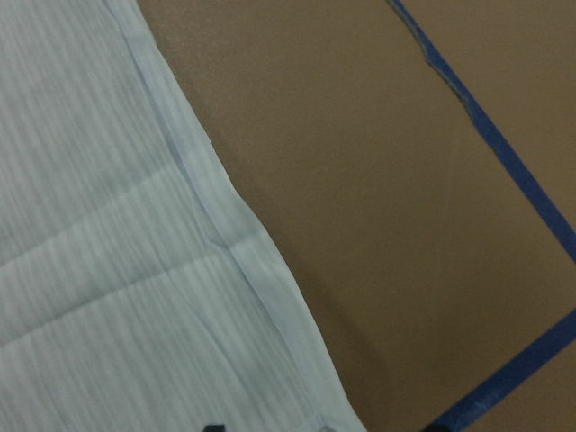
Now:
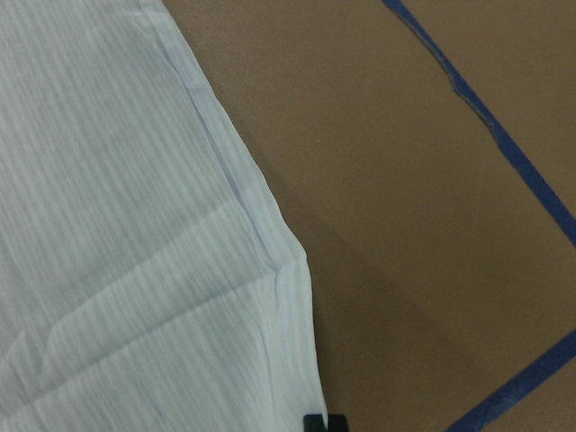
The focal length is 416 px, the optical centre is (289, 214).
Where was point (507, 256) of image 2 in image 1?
[481, 243]
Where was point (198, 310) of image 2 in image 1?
[121, 293]
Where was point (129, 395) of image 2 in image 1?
[26, 395]
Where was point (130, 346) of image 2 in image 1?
[32, 335]
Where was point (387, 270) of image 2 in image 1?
[348, 253]
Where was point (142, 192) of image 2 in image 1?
[63, 152]
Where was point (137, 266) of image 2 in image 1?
[49, 239]
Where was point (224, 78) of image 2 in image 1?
[171, 31]
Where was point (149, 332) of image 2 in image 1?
[58, 318]
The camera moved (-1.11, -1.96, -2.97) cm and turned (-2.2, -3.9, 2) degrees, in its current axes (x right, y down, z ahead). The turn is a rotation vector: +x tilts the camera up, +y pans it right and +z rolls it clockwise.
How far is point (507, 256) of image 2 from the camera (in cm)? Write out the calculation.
Same point in image 1: (481, 243)
Lens distortion: small
Without the rotation = (481, 243) rotated by (2.2, 3.9, -2) degrees = (517, 220)
Parallax in y = 220 - 256 = -36 px
Pixels from centre = 220 - 214 = 6 px
Depth = (focal length × move down - pixels from centre × move ahead) / parallax = (416 × (-1.96) - 6 × (-2.97)) / (-36) = (-815.36 - (-17.82)) / (-36) = -797.54 / (-36) = 22.2 cm
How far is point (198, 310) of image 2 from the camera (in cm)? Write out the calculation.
Same point in image 1: (121, 293)
Lens distortion: small
Without the rotation = (121, 293) rotated by (2.2, 3.9, -2) degrees = (157, 280)
Parallax in x = 157 - 198 = -41 px
Pixels from centre = 157 - 289 = -132 px
Depth = (focal length × move right - pixels from centre × move ahead) / parallax = (416 × (-1.11) - (-132) × (-2.97)) / (-41) = (-461.76 - 392.04) / (-41) = -853.8 / (-41) = 20.8 cm
